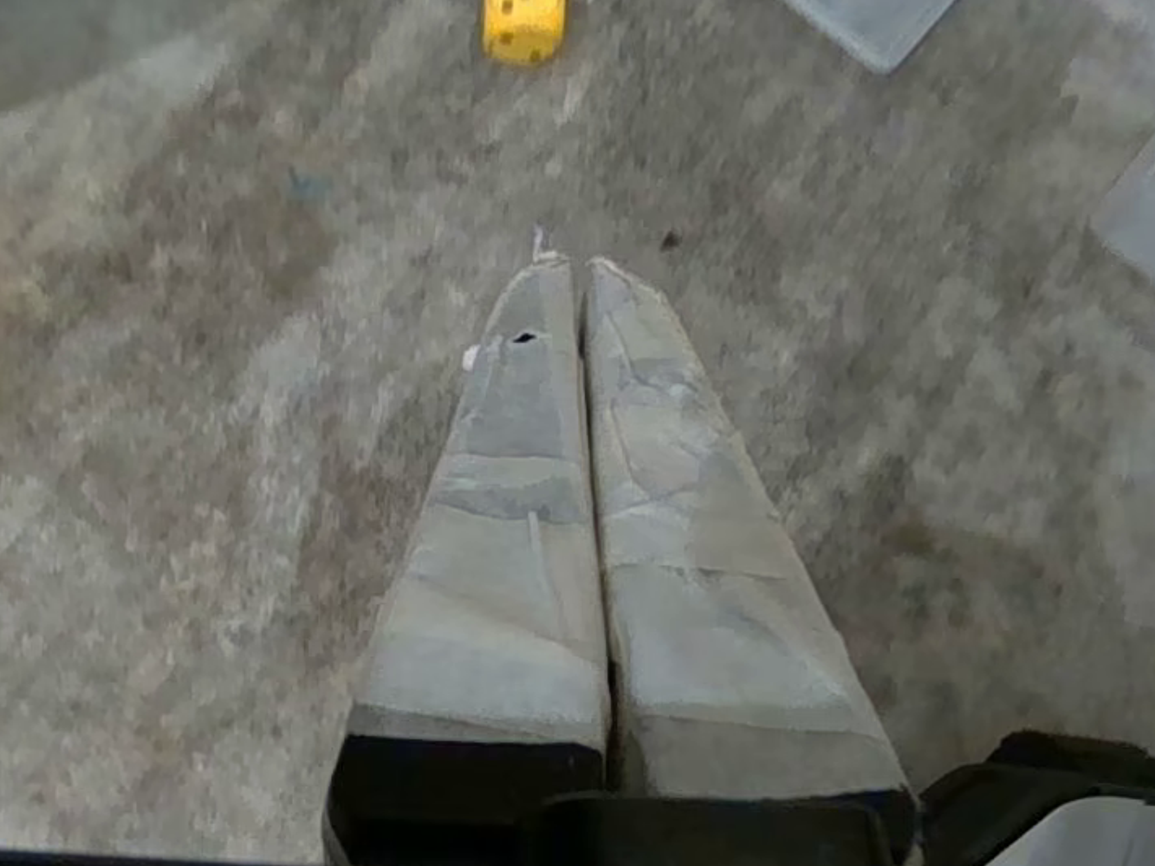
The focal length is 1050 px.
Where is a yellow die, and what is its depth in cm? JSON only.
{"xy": [523, 8], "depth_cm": 64.8}
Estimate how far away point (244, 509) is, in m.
0.623
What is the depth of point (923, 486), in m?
0.642
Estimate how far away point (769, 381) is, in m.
0.653
